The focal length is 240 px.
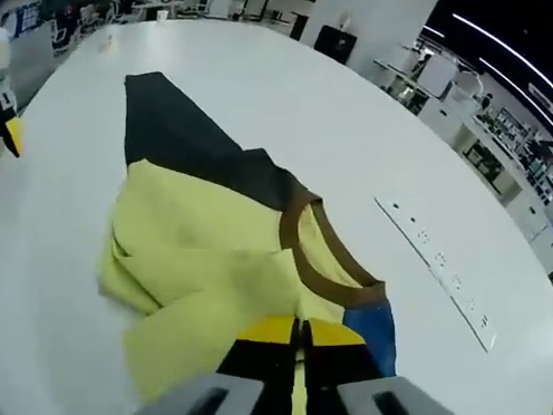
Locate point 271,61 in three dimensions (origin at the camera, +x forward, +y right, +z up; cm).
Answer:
(62.7, -2.5, 44.9)

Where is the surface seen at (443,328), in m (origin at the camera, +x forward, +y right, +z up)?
(0.195, 0.189, -0.142)

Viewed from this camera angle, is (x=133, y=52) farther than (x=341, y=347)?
Yes

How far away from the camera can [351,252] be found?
23.7 cm

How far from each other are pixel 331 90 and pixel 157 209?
56.3 cm

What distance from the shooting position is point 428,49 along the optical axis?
3701mm

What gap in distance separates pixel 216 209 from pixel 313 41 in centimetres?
295.6

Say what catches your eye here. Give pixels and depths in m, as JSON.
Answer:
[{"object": "brown collar", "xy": [310, 257], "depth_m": 0.212}, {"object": "thin white strip", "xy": [435, 270], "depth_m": 0.250}, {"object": "dark sleeve", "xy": [173, 140], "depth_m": 0.277}]

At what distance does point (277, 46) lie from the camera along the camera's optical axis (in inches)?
33.28

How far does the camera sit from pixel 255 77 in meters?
0.497

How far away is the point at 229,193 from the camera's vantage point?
0.241m

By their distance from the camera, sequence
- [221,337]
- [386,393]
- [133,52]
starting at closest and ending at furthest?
[386,393] → [221,337] → [133,52]

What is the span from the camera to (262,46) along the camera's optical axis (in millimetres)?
774

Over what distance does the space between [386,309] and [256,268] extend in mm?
137

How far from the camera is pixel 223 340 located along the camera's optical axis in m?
0.123

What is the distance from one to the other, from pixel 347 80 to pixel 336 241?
71.6cm

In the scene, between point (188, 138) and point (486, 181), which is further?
point (486, 181)

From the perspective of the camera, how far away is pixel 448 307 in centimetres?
21.6
